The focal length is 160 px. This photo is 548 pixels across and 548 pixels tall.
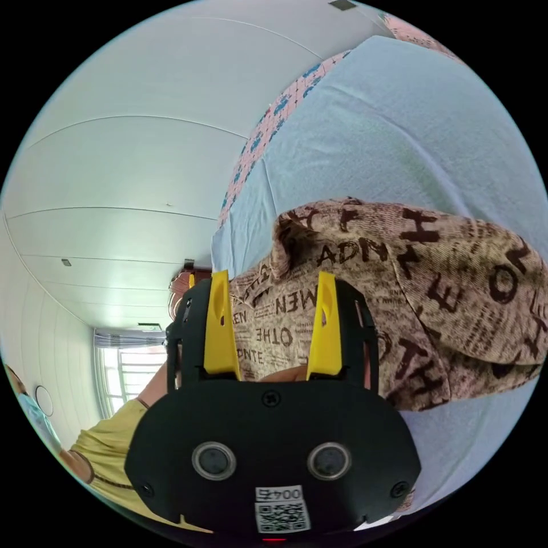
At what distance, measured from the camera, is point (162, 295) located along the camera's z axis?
1674 millimetres

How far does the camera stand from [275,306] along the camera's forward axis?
34.1 centimetres

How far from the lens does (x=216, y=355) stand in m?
0.064

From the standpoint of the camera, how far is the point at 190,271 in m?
1.372

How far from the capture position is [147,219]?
86.5cm

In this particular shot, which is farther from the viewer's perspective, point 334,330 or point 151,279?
point 151,279

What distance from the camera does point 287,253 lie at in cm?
24.4

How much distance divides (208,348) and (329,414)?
0.057 metres

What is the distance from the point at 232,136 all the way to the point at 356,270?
0.925 meters

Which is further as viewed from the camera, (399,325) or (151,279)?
(151,279)

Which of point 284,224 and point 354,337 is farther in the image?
point 284,224

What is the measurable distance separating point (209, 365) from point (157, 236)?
1.334 metres

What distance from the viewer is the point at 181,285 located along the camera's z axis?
1.420 metres

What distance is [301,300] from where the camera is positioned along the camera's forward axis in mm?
275

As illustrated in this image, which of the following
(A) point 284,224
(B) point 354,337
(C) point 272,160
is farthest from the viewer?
(C) point 272,160

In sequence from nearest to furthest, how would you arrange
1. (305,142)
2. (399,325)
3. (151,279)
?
(399,325)
(305,142)
(151,279)

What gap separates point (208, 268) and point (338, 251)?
1.484 m

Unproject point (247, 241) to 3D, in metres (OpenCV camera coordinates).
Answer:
(-0.095, -0.134, 0.569)

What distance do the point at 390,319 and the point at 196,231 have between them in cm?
127.8

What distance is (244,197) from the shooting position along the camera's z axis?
618mm

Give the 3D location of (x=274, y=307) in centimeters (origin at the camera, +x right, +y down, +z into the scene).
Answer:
(0.3, 6.5, 34.4)

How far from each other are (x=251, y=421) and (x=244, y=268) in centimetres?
54.5

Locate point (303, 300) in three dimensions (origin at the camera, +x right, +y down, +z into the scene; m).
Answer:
(0.053, 0.038, 0.268)
